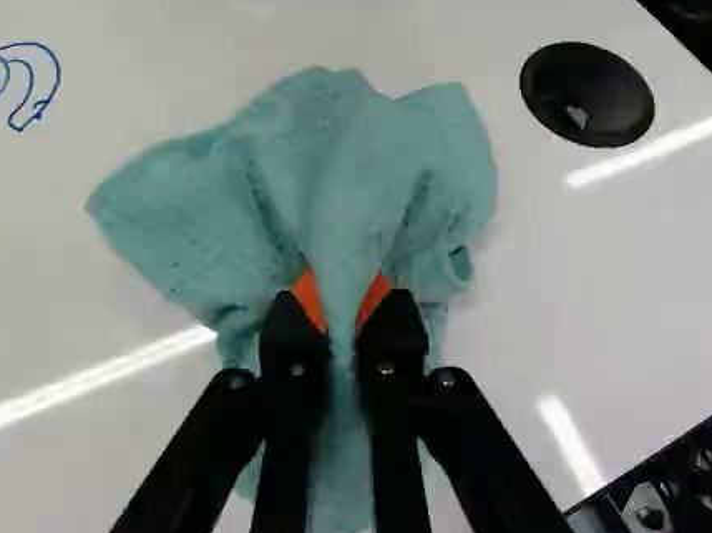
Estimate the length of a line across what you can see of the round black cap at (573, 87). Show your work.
Physical size ≈ 8.9 cm
Edge pixels: (524, 63), (649, 126)
Size in pixels = √((649 - 524)² + (126 - 63)²) = 140 px
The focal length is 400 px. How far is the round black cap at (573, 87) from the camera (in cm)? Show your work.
Depth = focal length · physical size / size in pixels = 400 · 8.9 / 140 = 25.4 cm
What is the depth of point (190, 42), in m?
0.28
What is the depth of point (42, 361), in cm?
19.1
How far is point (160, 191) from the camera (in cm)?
19.4
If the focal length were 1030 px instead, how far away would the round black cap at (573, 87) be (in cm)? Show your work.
Depth = focal length · physical size / size in pixels = 1030 · 8.9 / 140 = 65.5 cm
